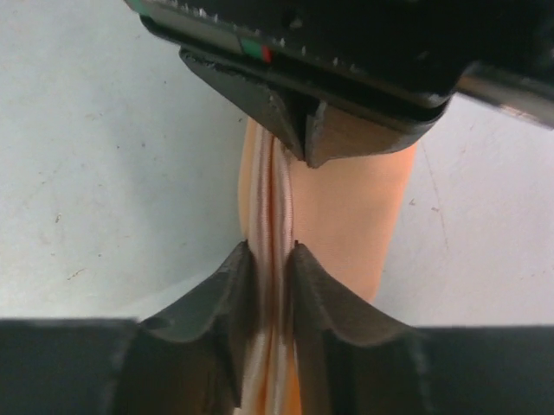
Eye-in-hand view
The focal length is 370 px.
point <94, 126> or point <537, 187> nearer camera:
point <94, 126>
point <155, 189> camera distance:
13 cm
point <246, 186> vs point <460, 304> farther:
point <460, 304>
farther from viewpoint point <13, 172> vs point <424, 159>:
point <424, 159>
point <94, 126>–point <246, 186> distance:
6 cm
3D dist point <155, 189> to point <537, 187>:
26 cm
